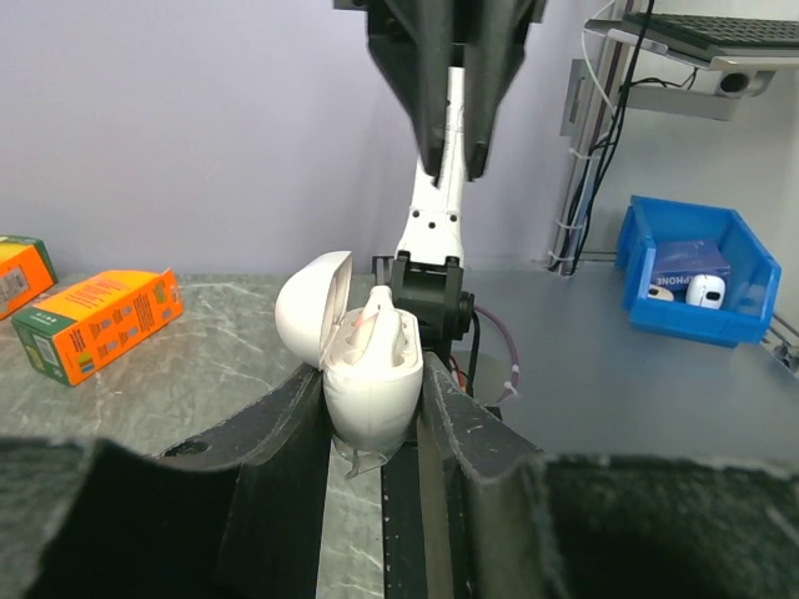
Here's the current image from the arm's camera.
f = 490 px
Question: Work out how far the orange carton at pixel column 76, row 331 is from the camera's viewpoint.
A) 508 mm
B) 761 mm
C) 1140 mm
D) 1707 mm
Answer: A) 508 mm

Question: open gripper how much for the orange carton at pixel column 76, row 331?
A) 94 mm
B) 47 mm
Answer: A) 94 mm

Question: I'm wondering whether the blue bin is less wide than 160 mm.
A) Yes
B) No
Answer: B) No

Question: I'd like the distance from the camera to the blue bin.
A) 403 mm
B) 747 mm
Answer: B) 747 mm

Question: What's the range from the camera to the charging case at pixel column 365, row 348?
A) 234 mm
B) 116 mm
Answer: B) 116 mm

